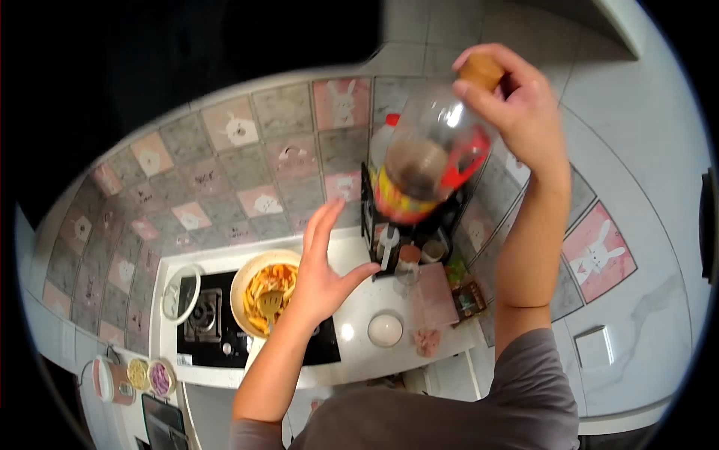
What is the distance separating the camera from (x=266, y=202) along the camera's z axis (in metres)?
0.727

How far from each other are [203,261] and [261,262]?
14.56 inches

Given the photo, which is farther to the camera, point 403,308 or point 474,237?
point 403,308

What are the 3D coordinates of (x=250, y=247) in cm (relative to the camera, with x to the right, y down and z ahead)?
(-50.1, 9.2, 89.9)

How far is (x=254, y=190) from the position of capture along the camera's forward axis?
67.0 centimetres

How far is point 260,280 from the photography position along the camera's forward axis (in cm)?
72.6

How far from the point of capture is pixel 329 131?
58.4 centimetres

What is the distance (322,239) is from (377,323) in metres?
0.552

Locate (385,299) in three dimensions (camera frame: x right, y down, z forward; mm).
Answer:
(69, 269, 810)

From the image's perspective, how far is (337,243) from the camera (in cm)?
94.2

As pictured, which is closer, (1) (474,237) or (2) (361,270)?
(2) (361,270)

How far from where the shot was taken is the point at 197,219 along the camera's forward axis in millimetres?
694

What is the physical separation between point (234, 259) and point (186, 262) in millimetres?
268

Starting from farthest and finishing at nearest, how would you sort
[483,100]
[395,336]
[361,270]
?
[395,336], [361,270], [483,100]

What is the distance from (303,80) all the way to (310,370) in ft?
2.782

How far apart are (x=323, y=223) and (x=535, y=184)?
243 mm

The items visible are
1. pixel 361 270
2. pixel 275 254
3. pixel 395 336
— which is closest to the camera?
pixel 361 270

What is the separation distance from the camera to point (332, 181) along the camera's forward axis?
2.367 ft

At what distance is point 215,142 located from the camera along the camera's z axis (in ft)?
1.628

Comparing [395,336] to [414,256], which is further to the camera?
[414,256]

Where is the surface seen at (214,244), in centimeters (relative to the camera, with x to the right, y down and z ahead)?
(-66.2, 8.2, 83.8)

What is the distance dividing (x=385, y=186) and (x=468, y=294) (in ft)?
1.956

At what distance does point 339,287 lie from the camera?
279mm
